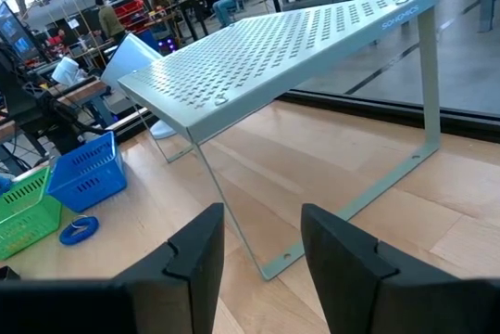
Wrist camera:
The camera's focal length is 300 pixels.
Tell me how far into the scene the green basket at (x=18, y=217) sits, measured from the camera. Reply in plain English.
Roughly 16.4 inches.
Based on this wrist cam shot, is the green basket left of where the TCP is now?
yes
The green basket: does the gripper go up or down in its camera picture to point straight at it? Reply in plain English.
Down, as the camera sees it.
